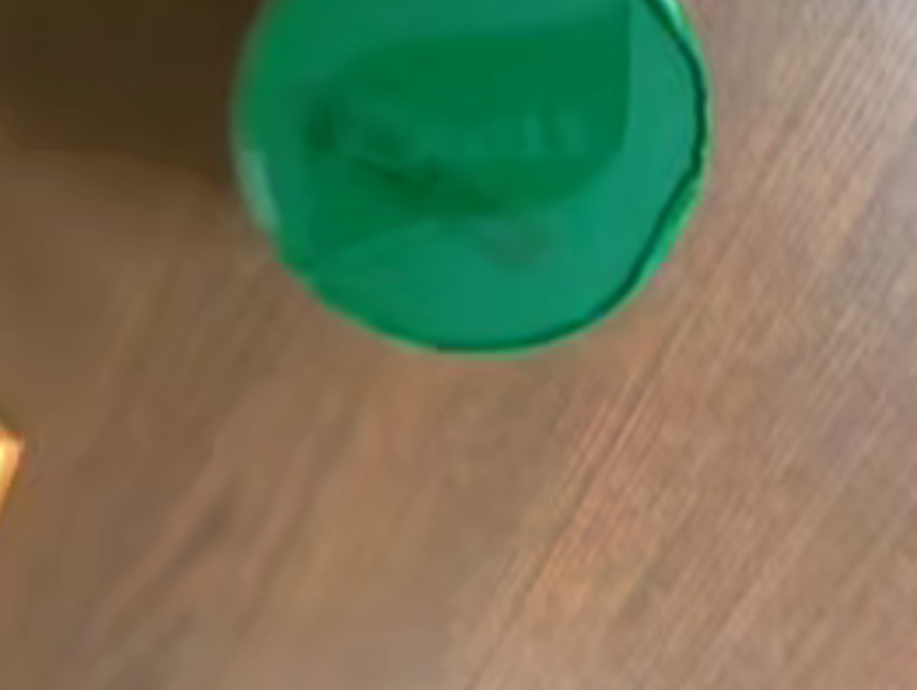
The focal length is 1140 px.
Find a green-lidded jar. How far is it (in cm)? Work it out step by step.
Position in the image: (467, 117)
Edges: (232, 119), (708, 119)
Size in pixels = 708 - 232 = 476 px
True size ~ 6.5 cm
Depth = focal length * true size / size in pixels = 1140 * 6.5 / 476 = 15.6 cm
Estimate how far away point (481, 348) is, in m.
0.17
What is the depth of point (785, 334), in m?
0.26
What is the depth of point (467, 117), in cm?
15.7
